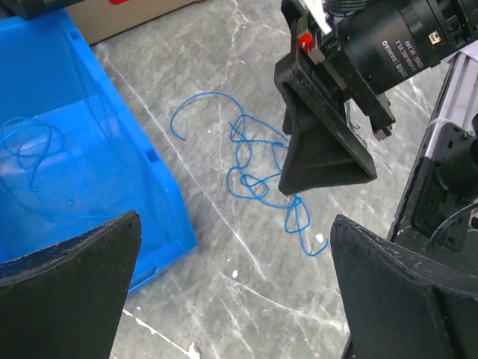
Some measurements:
lateral gap from the gripper to the blue plastic two-compartment bin at pixel <48, 164>: 20 centimeters left
the blue plastic two-compartment bin at pixel <48, 164> forward offset from fingertips along the gripper's axis: 14 centimeters
